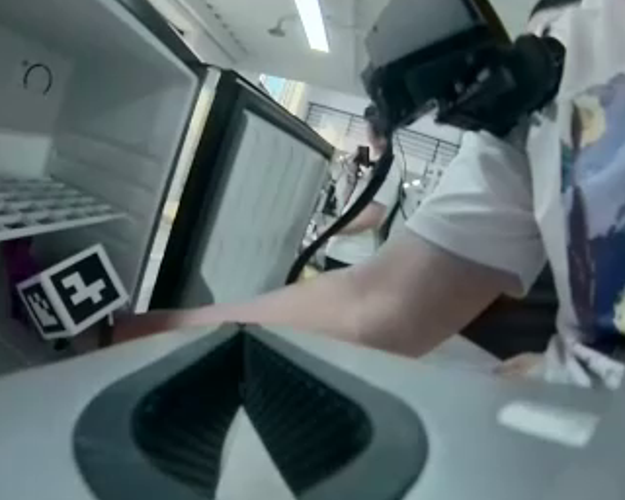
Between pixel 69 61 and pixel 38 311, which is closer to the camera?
pixel 38 311

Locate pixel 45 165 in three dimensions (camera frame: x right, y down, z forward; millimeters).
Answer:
(-353, -99, 276)

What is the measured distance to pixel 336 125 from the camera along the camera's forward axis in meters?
3.949

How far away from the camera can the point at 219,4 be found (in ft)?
8.099

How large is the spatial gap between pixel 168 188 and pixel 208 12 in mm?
3696

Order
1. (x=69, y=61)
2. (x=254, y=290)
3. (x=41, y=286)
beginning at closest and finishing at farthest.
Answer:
(x=41, y=286) < (x=69, y=61) < (x=254, y=290)

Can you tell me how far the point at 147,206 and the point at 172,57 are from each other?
174mm

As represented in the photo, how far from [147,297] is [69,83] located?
12.29 inches

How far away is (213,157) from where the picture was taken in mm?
305

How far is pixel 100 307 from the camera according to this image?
0.226m

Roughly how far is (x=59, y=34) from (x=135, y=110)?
12.3cm

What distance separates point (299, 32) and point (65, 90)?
11.288ft

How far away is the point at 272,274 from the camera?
610 millimetres

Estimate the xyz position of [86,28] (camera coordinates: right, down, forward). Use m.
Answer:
(-0.179, -0.178, 0.147)

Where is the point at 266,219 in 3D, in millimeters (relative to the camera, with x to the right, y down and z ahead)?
(-77, -51, 500)

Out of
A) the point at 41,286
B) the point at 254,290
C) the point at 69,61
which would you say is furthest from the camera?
the point at 254,290

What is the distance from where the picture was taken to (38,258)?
30.8 cm

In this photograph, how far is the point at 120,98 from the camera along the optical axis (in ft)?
0.875

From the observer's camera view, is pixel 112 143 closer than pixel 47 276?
No

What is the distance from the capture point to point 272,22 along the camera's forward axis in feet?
8.832

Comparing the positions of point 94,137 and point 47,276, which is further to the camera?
point 94,137

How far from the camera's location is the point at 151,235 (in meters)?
0.317

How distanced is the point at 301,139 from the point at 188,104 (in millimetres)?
247
